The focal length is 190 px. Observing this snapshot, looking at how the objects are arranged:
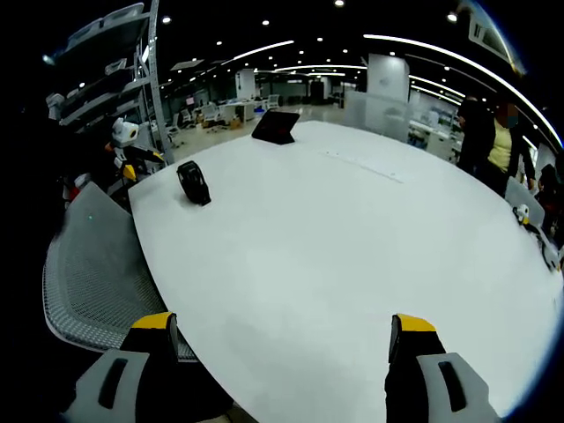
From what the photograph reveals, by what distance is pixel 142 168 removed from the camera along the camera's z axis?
0.859 metres

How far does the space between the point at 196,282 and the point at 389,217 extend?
0.360m

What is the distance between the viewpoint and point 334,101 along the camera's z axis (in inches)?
189.50

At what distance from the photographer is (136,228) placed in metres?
0.323

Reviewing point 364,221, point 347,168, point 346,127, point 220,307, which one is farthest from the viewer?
point 346,127

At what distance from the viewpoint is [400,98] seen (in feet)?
11.232

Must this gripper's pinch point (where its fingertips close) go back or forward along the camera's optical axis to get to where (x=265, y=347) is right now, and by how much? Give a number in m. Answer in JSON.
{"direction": "forward", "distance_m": 0.043}

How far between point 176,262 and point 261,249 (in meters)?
0.140

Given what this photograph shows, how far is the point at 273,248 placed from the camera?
280mm

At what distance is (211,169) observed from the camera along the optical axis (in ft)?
1.673

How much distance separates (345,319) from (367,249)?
123 millimetres

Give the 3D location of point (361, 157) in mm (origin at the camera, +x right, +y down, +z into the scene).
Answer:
(269, -229, 575)

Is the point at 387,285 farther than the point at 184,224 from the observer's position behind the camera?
No

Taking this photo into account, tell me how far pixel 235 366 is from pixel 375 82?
578.7cm

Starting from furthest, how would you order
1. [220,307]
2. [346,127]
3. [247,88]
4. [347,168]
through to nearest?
[247,88] > [346,127] > [347,168] > [220,307]

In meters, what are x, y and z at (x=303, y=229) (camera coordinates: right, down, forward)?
(0.033, 0.010, 0.310)

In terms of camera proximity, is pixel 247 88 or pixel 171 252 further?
pixel 247 88

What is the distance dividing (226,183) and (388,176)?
44.6 cm

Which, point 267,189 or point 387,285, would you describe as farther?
point 267,189

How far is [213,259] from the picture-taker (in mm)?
265

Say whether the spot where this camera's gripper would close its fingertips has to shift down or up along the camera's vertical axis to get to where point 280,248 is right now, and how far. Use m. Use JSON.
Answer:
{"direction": "up", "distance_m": 0.025}

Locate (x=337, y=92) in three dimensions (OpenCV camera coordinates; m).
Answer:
(1.715, -4.130, 4.663)

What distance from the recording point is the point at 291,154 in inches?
22.78

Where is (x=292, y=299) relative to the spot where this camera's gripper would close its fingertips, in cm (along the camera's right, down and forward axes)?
(0.6, 3.1, 9.1)

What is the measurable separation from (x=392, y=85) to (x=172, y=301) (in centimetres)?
572.7

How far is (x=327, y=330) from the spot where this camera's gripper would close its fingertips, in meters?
0.094

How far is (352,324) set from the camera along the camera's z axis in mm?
185
